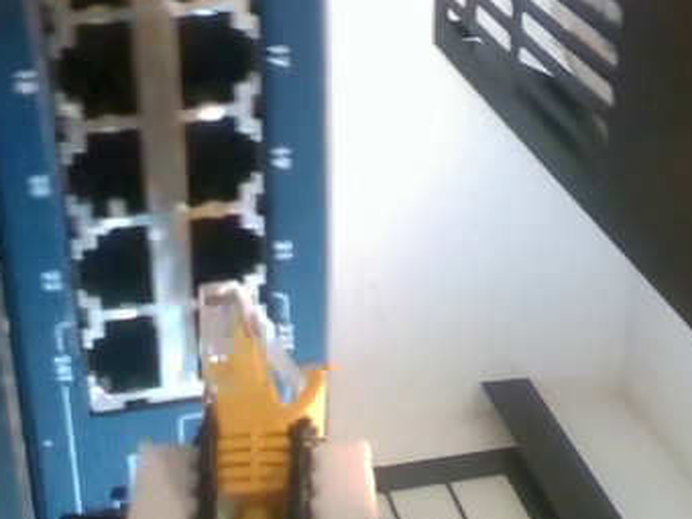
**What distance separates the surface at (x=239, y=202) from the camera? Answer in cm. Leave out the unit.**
16.6

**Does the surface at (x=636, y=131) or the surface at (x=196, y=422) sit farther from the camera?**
surface at (x=636, y=131)

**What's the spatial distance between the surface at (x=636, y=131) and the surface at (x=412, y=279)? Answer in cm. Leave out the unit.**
266.0

